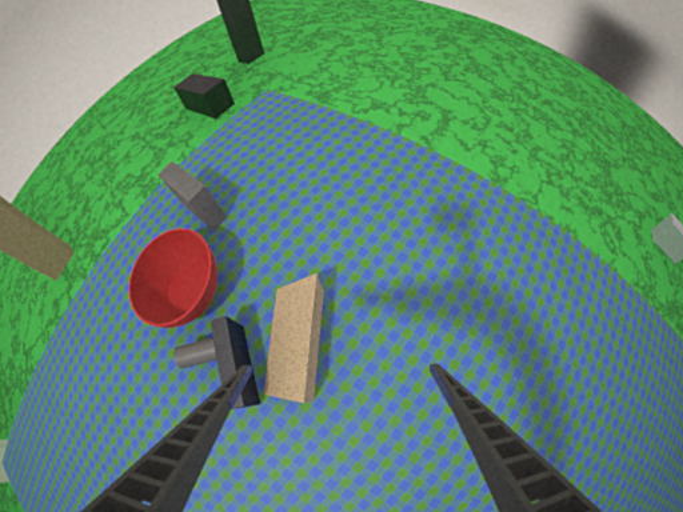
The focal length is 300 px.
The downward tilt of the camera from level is 64 deg.
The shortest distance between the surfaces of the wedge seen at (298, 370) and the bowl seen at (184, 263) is 0.08 meters.
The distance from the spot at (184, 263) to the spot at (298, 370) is 0.24 meters.
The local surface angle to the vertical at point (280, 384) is 45 deg.
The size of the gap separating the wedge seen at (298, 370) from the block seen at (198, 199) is 0.15 meters.
